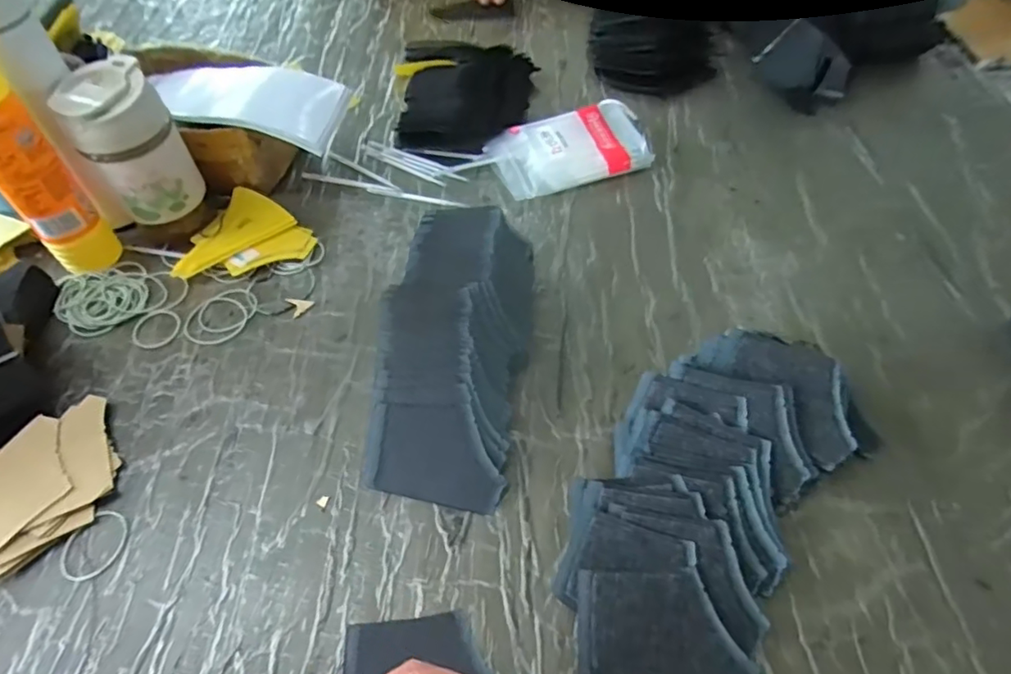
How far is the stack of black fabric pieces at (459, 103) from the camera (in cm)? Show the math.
Opposite edges: (404, 92), (533, 92)
Physical size ≈ 15.9 cm
Size in the image = 533 - 404 = 129 px
Focal length ≈ 560 px
Depth = focal length · physical size / size in the image = 560 · 15.9 / 129 = 69.0 cm
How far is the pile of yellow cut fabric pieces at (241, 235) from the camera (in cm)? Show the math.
Opposite edges: (191, 239), (315, 239)
Physical size ≈ 12.7 cm
Size in the image = 315 - 191 = 124 px
Depth = focal length · physical size / size in the image = 560 · 12.7 / 124 = 57.4 cm
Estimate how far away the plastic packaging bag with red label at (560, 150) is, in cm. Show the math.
Opposite edges: (496, 172), (638, 128)
Physical size ≈ 16.7 cm
Size in the image = √((638 - 496)² + (172 - 128)²) = 149 px
Depth = focal length · physical size / size in the image = 560 · 16.7 / 149 = 62.8 cm
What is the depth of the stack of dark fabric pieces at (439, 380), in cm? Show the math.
Opposite edges: (477, 206), (423, 501)
Physical size ≈ 25.3 cm
Size in the image = √((477 - 423)² + (501 - 206)²) = 300 px
Depth = focal length · physical size / size in the image = 560 · 25.3 / 300 = 47.2 cm
